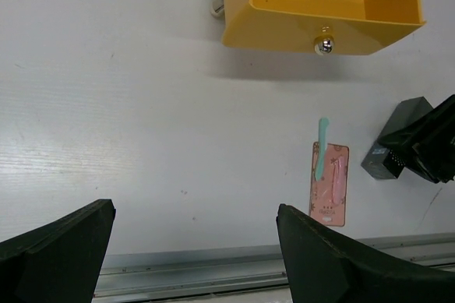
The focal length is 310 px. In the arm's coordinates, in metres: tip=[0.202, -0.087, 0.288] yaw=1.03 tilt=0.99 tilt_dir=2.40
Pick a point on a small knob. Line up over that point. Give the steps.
Small knob: pixel (324, 44)
Where the gripper would land: (142, 200)
Gap right in the picture ≈ 0.185 m
Gap up in the picture ≈ 0.177 m
Picture right, in the arm's axes = (cos(yaw), sin(yaw)) = (cos(1.03), sin(1.03)) = (0.515, 0.857)
Picture up, in the arm's axes = (-sin(yaw), cos(yaw)) = (-0.857, 0.515)
Move = gap right × picture right + gap up × picture up = 0.185 × (0.515, 0.857) + 0.177 × (-0.857, 0.515) = (-0.056, 0.250) m
New position = tip + move = (0.202, -0.087) + (-0.056, 0.250) = (0.146, 0.163) m
Distance to move = √((-0.056)² + 0.250²) = 0.256 m
Lined up before moving (within 0.02 m)? 0.256 ≥ 0.02, so no
